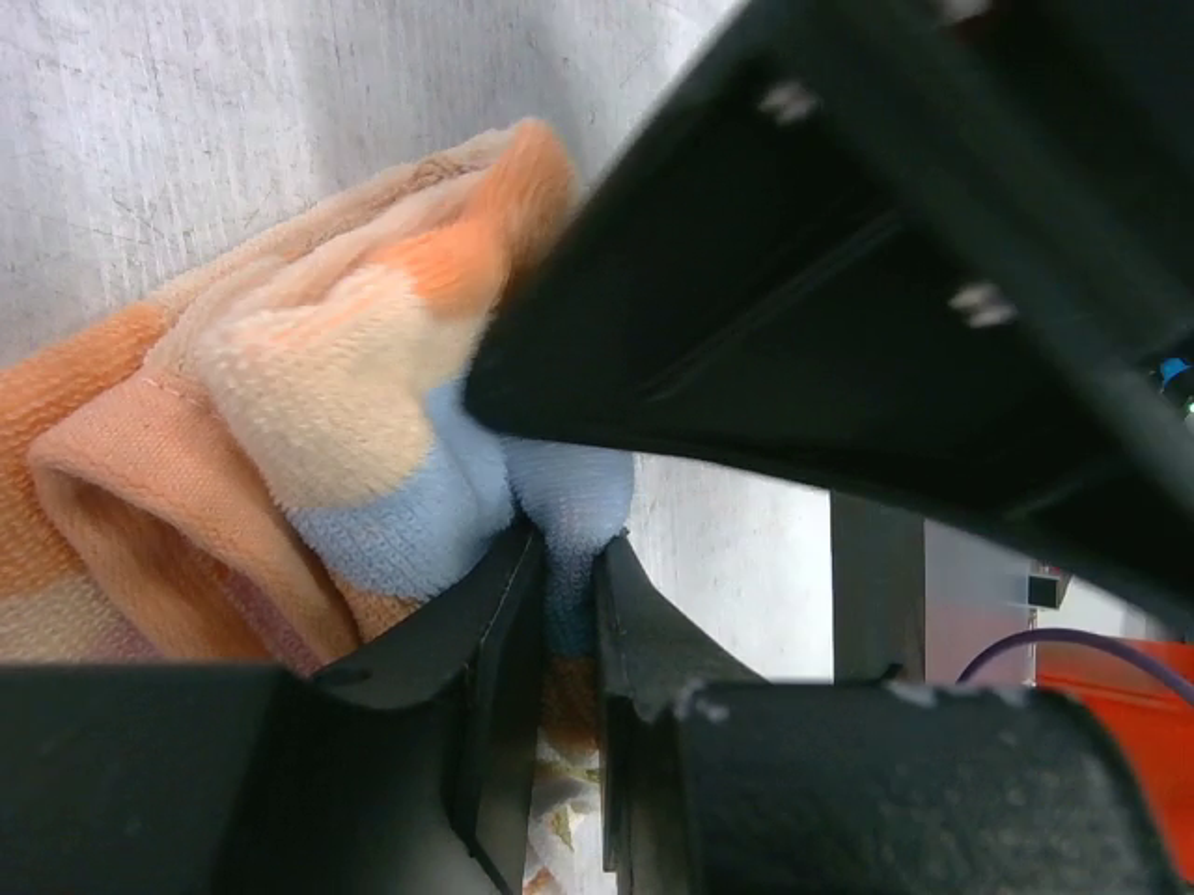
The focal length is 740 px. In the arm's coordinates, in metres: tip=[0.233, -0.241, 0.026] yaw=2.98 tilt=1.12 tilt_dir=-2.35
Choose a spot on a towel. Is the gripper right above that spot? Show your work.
Towel: at (250, 470)
Going straight down, the gripper lands at: (568, 540)
Gap right in the picture ≈ -0.068 m
Gap up in the picture ≈ 0.018 m
Picture right, in the arm's axes = (cos(yaw), sin(yaw)) = (cos(2.98), sin(2.98)) = (-0.987, 0.161)
Picture up, in the arm's axes = (-sin(yaw), cos(yaw)) = (-0.161, -0.987)
Move = gap right × picture right + gap up × picture up = -0.068 × (-0.987, 0.161) + 0.018 × (-0.161, -0.987) = (0.064, -0.029) m
New position = tip + move = (0.233, -0.241) + (0.064, -0.029) = (0.297, -0.270) m
Distance to move = √(0.064² + (-0.029)²) = 0.070 m
Lined up (within 0.02 m)? 0.070 ≥ 0.02, so no
